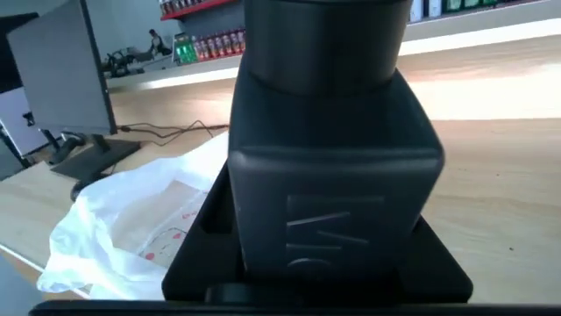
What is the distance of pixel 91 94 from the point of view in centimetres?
63.3

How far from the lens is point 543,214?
30.9 centimetres

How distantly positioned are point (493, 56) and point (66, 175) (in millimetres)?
981

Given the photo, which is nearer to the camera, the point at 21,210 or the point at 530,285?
the point at 530,285

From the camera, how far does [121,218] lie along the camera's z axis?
45.4 cm

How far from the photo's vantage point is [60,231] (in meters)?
0.361

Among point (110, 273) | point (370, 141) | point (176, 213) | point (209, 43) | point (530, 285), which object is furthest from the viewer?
point (209, 43)

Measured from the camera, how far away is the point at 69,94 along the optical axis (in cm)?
70.9

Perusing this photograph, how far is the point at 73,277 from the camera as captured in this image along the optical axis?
323mm

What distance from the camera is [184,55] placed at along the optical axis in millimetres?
2245

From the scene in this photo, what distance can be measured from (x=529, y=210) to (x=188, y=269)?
1.294 feet

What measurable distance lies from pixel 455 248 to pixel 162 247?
0.384 metres

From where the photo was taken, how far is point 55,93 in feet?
2.528

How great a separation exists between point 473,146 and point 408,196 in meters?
0.465

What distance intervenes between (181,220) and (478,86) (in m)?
0.528

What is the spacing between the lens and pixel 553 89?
0.415 meters

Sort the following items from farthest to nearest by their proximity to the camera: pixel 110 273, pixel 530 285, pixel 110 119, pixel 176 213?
pixel 110 119 > pixel 176 213 > pixel 110 273 > pixel 530 285

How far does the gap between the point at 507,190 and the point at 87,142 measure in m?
1.140

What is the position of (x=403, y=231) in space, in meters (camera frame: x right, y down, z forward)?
(0.027, 0.016, 0.061)

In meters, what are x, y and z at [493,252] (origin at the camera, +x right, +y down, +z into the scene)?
(0.219, 0.096, 0.288)

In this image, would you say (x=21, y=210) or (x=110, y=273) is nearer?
(x=110, y=273)

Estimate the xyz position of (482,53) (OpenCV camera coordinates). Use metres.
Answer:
(0.308, -0.159, 0.426)

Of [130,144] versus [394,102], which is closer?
[394,102]
